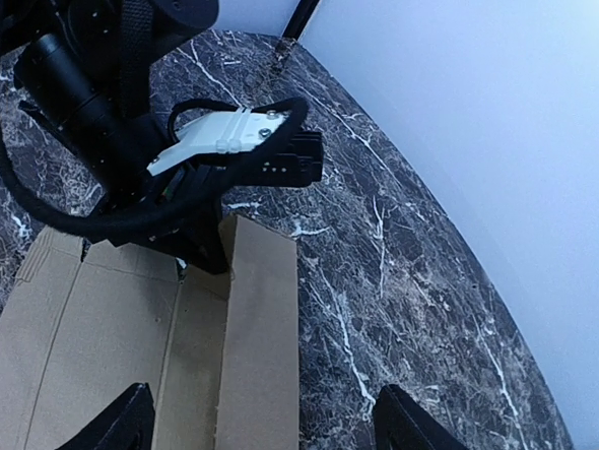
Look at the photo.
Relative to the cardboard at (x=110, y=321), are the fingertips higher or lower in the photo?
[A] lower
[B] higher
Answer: [A]
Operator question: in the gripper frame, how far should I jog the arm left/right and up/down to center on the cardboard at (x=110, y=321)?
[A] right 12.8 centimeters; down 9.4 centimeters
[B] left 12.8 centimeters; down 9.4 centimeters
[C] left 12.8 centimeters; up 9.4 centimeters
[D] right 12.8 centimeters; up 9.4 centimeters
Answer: [B]
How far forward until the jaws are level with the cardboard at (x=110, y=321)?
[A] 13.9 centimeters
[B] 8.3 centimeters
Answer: [A]
